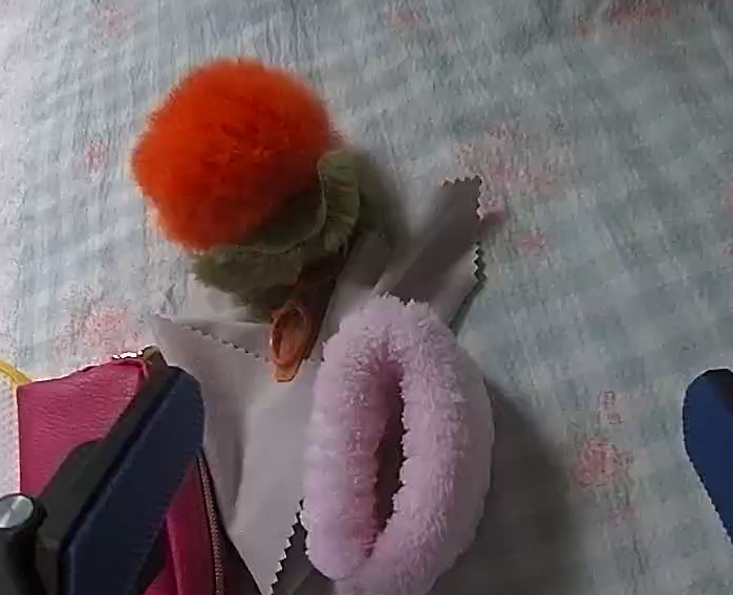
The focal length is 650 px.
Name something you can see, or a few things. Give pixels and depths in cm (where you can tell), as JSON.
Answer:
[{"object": "pink ring", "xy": [400, 448]}, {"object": "pouch", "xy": [90, 409], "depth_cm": 19.4}]

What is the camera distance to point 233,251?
0.201 m

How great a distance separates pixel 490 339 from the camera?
8.10 inches

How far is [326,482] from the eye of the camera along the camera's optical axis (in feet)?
0.519

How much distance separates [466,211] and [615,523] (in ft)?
0.373

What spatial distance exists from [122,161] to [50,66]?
12.1cm

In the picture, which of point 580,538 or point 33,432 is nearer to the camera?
point 580,538

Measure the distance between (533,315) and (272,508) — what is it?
0.342 ft

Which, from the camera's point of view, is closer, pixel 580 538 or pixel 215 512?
pixel 580 538

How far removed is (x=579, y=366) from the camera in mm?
192

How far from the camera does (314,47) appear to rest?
281 mm

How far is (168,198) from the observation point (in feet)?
0.675

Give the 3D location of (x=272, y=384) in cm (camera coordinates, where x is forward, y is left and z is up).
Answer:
(22.0, 3.3, -3.1)

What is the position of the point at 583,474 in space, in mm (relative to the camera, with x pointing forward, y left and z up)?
(180, -63, -54)

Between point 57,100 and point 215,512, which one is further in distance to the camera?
point 57,100

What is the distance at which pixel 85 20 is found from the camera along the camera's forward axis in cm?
35.6

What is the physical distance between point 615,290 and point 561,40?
4.43 inches

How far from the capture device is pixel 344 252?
0.728ft
